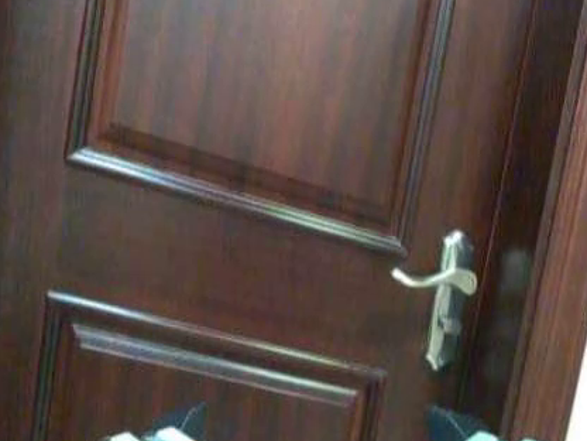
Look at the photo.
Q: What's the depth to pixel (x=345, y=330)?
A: Somewhere near 60.7 centimetres.
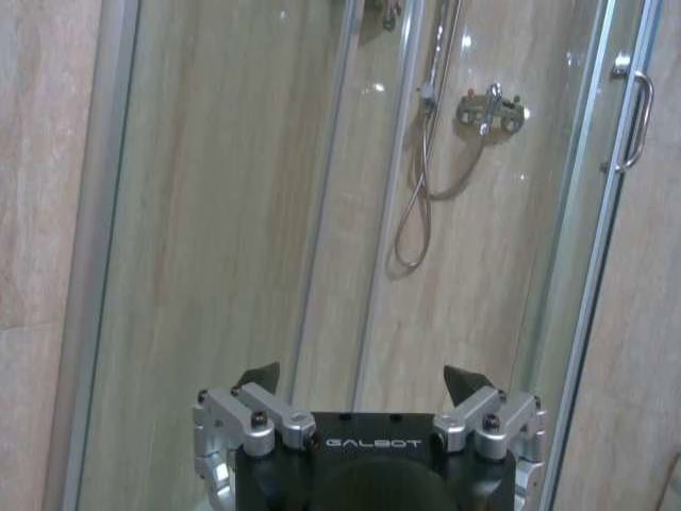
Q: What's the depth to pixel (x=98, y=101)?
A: Somewhere near 54.2 centimetres.
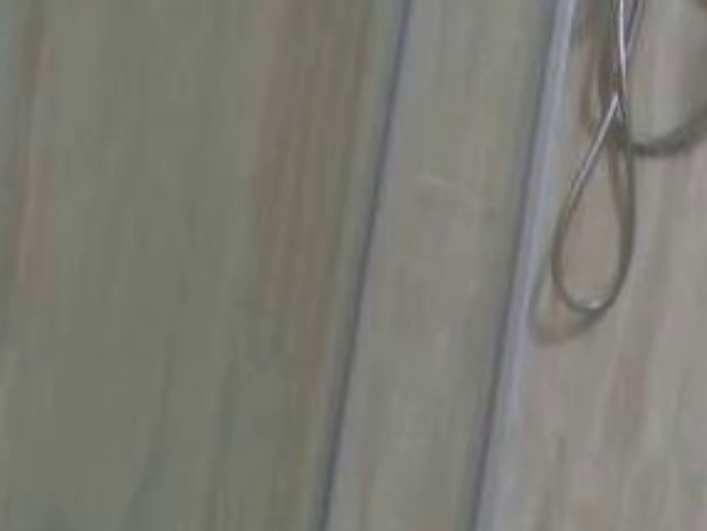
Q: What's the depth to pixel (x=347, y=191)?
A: Somewhere near 127.8 centimetres.
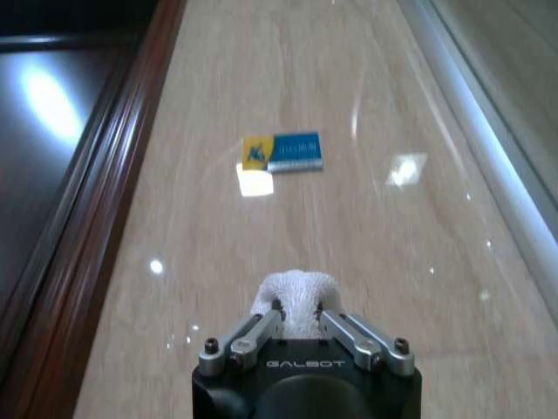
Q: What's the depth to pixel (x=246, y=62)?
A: Somewhere near 56.2 centimetres.
